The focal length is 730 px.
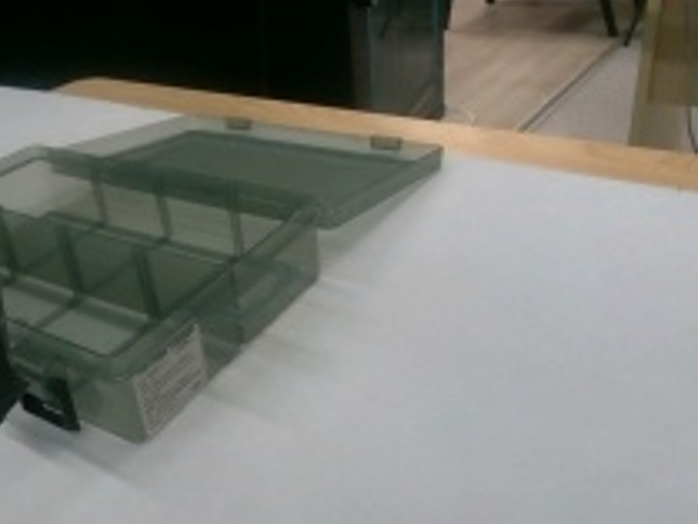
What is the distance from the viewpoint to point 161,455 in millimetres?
250

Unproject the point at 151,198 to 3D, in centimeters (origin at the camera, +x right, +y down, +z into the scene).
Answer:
(-10.6, -3.4, 38.3)

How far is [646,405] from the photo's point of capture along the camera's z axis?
0.26 m

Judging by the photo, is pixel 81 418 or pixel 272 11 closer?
pixel 81 418

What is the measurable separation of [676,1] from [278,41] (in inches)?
30.57

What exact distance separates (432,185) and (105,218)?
189 millimetres

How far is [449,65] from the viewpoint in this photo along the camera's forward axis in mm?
3130

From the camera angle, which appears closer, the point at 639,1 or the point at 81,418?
the point at 81,418

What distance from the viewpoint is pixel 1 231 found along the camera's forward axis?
1.146ft

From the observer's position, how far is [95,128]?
0.56m

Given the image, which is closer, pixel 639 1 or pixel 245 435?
pixel 245 435

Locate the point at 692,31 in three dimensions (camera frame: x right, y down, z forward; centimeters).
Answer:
(65.7, -44.2, 141.9)

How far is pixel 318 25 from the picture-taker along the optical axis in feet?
5.21

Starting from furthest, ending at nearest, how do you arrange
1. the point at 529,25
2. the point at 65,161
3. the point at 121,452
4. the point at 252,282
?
the point at 529,25, the point at 65,161, the point at 252,282, the point at 121,452

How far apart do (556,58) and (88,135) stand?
9.344 ft

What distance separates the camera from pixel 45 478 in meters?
0.24

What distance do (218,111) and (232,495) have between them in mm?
464

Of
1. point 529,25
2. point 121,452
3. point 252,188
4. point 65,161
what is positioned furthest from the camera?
point 529,25

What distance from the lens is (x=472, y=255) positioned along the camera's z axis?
13.95 inches

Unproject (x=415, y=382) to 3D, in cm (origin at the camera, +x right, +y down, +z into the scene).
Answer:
(2.5, 4.5, 27.7)

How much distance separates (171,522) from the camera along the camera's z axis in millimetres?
224

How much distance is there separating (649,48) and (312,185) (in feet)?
4.22

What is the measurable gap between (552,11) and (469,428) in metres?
3.92
